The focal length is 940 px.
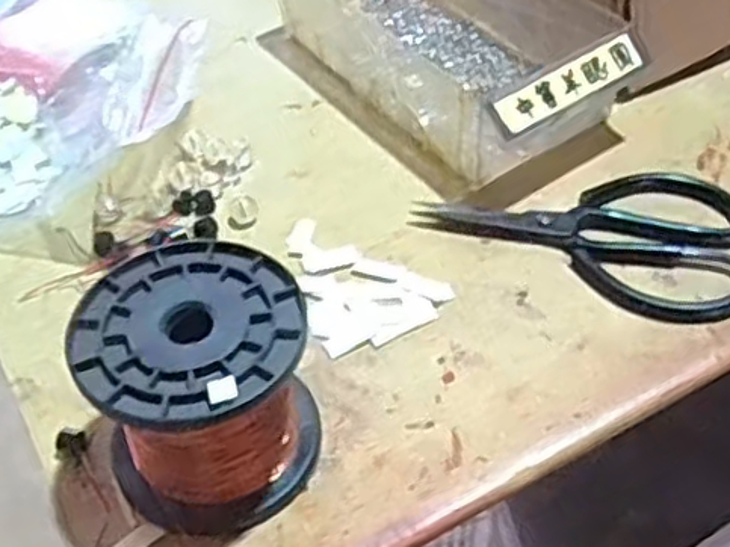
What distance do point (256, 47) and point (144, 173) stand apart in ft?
0.491

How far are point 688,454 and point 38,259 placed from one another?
3.062 ft

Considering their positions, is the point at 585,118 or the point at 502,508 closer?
the point at 585,118

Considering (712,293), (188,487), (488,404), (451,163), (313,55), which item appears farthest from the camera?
(313,55)

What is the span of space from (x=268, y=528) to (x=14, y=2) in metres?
0.451

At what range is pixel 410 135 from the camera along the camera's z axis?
602 mm

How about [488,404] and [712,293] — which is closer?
[488,404]

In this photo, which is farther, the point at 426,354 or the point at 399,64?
the point at 399,64

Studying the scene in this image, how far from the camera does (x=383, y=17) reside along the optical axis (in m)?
0.682

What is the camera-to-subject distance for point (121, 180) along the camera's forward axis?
1.890 feet

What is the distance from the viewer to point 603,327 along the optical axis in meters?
0.490

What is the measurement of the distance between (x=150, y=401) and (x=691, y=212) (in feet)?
1.115

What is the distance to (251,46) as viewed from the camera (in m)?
0.678

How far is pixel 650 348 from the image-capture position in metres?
0.481

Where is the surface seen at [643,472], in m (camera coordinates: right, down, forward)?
(0.348, 0.249, 1.164)

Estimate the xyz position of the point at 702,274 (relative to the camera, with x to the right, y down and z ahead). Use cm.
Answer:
(18.5, 0.0, 51.1)

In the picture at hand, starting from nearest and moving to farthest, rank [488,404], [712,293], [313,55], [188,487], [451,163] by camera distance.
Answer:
1. [188,487]
2. [488,404]
3. [712,293]
4. [451,163]
5. [313,55]

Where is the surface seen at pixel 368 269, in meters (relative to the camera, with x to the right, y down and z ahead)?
(0.002, -0.002, 0.520)

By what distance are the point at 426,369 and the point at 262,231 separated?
136 mm

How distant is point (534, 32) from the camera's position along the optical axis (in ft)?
2.074

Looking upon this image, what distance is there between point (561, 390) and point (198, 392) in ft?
0.618

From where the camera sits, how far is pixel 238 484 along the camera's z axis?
407mm

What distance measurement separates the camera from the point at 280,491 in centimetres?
42.2
